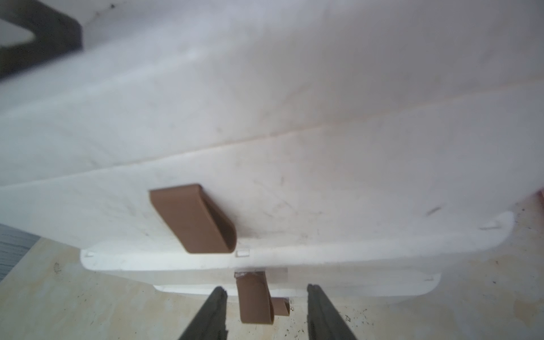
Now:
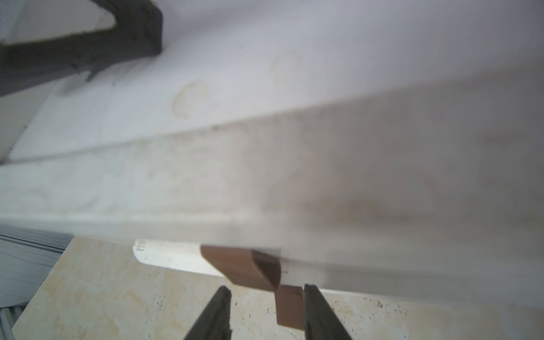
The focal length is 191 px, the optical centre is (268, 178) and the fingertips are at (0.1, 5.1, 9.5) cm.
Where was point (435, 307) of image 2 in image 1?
[398, 312]
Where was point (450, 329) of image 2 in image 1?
[414, 334]
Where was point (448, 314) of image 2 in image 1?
[410, 317]
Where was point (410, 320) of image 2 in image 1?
[377, 330]
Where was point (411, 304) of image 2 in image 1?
[376, 313]
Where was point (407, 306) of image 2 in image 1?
[373, 316]
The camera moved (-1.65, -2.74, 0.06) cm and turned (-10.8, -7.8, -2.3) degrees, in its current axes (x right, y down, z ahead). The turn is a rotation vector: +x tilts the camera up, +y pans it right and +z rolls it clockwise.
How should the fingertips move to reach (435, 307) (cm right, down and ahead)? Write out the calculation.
Same point in image 1: (398, 312)
Lens distortion: small
With the camera's turn undone = (398, 312) rotated by (10.8, 7.8, 2.3) degrees = (417, 279)
Disparity in y = 279 - 307 = -28 px
Pixels from centre = 279 - 178 = 101 px
Depth = (focal length * move down - pixels from centre * move ahead) / disparity = (191 * (-2.74) - 101 * 0.06) / (-28) = (-523.34 - 6.06) / (-28) = -529.4 / (-28) = 18.9 cm
Right of the camera ≈ 16.6 cm
Down from the camera ≈ 12.0 cm
From the fingertips = (right, down, depth) - fingertips = (16.6, 12.0, 18.9) - (0.1, 5.1, 9.5) = (16.5, 6.9, 9.4) cm
If I closed now, would that point be between the fingertips? no
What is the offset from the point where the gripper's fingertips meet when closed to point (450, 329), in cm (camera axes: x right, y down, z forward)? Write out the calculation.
Same point in image 1: (414, 334)
Lens distortion: small
With the camera's turn undone = (414, 334) rotated by (10.8, 7.8, 2.3) degrees = (430, 300)
Disparity in y = 300 - 329 = -29 px
Pixels from centre = 300 - 178 = 122 px
Depth = (focal length * move down - pixels from centre * move ahead) / disparity = (191 * (-2.74) - 122 * 0.06) / (-29) = (-523.34 - 7.32) / (-29) = -530.66 / (-29) = 18.3 cm
Right of the camera ≈ 17.6 cm
Down from the camera ≈ 13.6 cm
From the fingertips = (right, down, depth) - fingertips = (17.6, 13.6, 18.3) - (0.1, 5.1, 9.5) = (17.5, 8.5, 8.8) cm
If I closed now, would that point be between the fingertips? no
